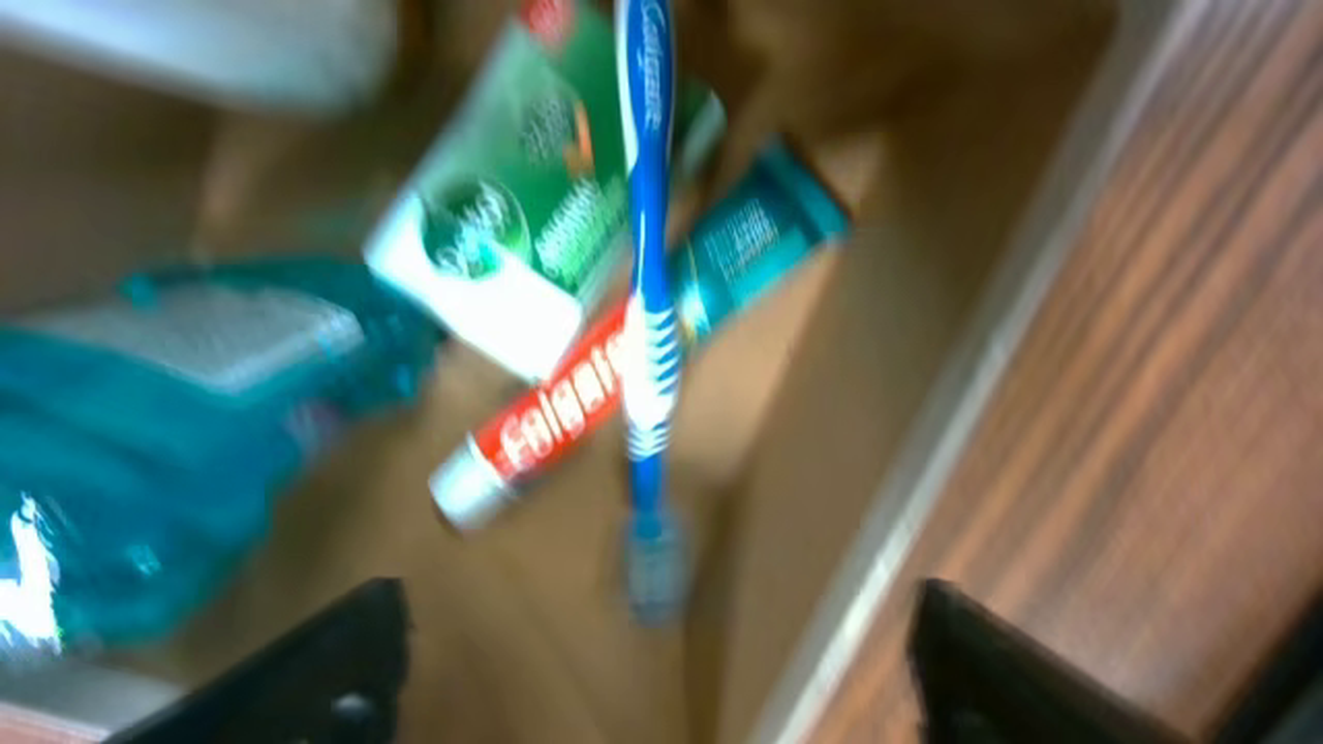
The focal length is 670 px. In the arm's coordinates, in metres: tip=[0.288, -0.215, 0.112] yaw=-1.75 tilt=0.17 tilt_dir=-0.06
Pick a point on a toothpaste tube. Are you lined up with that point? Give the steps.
Toothpaste tube: at (778, 215)
Where the gripper would land: (666, 401)
Error right in the image ≈ 0.031 m
Error up in the image ≈ 0.048 m
Image right, in the arm's axes = (cos(yaw), sin(yaw)) = (cos(-1.75), sin(-1.75)) = (-0.178, -0.984)
Image up, in the arm's axes = (-sin(yaw), cos(yaw)) = (0.984, -0.178)
Move = error right * image right + error up * image up = 0.031 * (-0.178, -0.984) + 0.048 * (0.984, -0.178) = (0.042, -0.039) m
New position = tip + move = (0.288, -0.215) + (0.042, -0.039) = (0.330, -0.254) m
Distance to move = sqrt(0.042^2 + (-0.039)^2) = 0.057 m
Lined up (within 0.02 m)? 0.057 >= 0.02, so no
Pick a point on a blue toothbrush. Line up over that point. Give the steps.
Blue toothbrush: at (654, 391)
Where the gripper would land: (666, 401)
Error right in the image ≈ -0.003 m
Error up in the image ≈ 0.002 m
Image right, in the arm's axes = (cos(yaw), sin(yaw)) = (cos(-1.75), sin(-1.75)) = (-0.178, -0.984)
Image up, in the arm's axes = (-sin(yaw), cos(yaw)) = (0.984, -0.178)
Move = error right * image right + error up * image up = -0.003 * (-0.178, -0.984) + 0.002 * (0.984, -0.178) = (0.003, 0.003) m
New position = tip + move = (0.288, -0.215) + (0.003, 0.003) = (0.291, -0.212) m
Distance to move = sqrt(0.003^2 + 0.003^2) = 0.004 m
Already lined up (within 0.02 m)? 0.004 < 0.02, so yes
